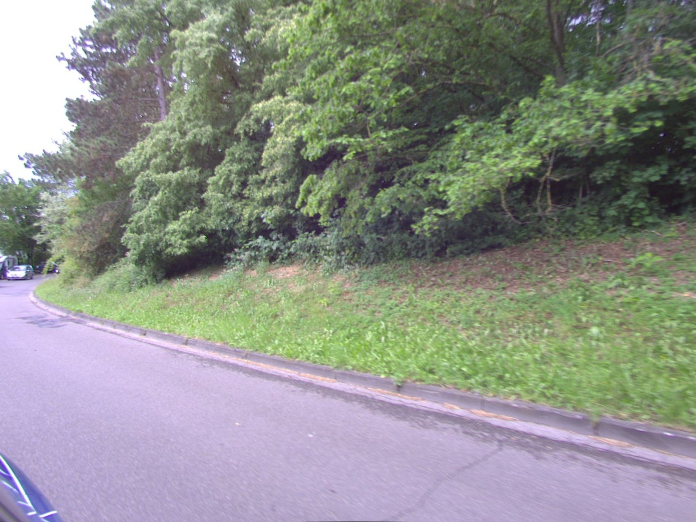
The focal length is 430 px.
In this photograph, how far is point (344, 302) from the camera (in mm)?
8488

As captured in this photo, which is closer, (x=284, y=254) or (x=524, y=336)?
(x=524, y=336)

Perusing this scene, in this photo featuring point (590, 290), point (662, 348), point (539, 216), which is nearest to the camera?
point (662, 348)

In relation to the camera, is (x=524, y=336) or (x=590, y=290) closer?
(x=524, y=336)

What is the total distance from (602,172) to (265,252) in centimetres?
816

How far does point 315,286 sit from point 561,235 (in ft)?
17.5

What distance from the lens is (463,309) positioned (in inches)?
262

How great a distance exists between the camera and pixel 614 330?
498cm

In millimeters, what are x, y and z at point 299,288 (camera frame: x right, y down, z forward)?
(-1161, 627, 10338)

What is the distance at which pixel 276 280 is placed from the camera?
38.0 feet

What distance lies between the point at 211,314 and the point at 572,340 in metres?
7.57

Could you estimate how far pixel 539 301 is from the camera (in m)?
6.20

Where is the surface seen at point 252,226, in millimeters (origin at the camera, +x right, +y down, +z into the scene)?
(-2835, -986, 12911)

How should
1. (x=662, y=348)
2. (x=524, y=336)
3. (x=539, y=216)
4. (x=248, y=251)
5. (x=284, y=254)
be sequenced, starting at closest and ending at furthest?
(x=662, y=348) < (x=524, y=336) < (x=539, y=216) < (x=284, y=254) < (x=248, y=251)

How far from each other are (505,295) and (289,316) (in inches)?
155

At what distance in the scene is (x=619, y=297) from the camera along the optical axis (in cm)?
571

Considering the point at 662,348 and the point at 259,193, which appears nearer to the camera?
the point at 662,348

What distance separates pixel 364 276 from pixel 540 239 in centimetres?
382

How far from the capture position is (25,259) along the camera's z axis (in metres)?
67.0

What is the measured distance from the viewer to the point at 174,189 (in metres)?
14.0

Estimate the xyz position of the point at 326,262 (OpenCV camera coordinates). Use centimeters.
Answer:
(-53, 2, 1105)

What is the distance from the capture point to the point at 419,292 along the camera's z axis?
25.9 feet

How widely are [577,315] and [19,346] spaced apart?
38.3ft
